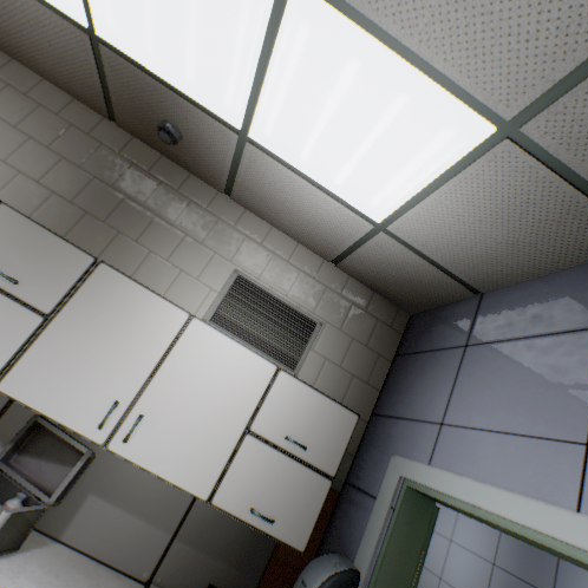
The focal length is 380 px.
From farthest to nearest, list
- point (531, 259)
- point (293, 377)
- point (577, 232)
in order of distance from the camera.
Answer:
point (293, 377), point (531, 259), point (577, 232)

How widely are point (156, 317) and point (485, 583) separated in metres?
5.43

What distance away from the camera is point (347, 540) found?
2353 mm

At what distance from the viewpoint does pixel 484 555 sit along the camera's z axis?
5139 millimetres

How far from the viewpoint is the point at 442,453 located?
2.01 metres

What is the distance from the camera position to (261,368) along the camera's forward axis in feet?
7.58

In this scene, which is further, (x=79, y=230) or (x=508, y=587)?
(x=508, y=587)

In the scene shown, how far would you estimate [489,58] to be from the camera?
1207 mm

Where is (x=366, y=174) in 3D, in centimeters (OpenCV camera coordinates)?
(39, -65, 197)

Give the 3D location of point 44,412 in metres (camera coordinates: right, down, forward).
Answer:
(-1.24, 0.58, 1.96)

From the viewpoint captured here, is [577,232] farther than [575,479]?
Yes

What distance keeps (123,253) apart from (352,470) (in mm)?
2188

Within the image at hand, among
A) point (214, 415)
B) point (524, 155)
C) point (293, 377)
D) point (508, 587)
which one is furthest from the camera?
point (508, 587)

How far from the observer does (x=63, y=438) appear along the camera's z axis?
88.2 inches

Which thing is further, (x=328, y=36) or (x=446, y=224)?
(x=446, y=224)

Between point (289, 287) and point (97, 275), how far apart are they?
1328 millimetres

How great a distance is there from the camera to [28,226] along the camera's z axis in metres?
2.11

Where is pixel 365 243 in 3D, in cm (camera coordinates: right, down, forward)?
(49, -35, 257)

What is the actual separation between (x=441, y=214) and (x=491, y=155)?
1.56ft

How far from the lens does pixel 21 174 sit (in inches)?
100

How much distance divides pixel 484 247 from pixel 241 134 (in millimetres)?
1541

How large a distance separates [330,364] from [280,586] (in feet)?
4.53

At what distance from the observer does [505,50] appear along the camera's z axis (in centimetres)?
116
